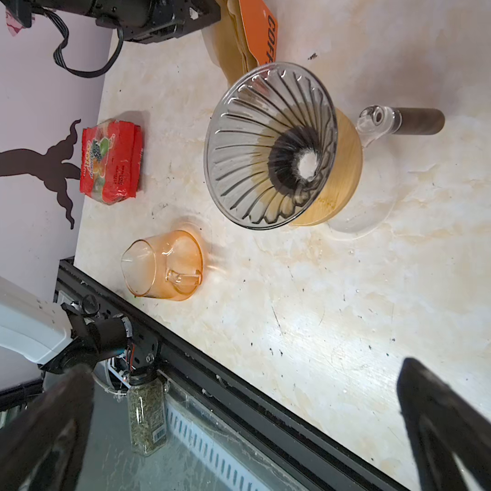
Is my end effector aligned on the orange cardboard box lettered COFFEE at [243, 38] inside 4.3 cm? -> No
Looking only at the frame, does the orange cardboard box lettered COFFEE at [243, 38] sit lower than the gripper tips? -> No
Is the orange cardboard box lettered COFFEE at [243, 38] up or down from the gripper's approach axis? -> Up
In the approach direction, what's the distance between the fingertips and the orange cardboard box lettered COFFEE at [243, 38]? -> 0.352 m
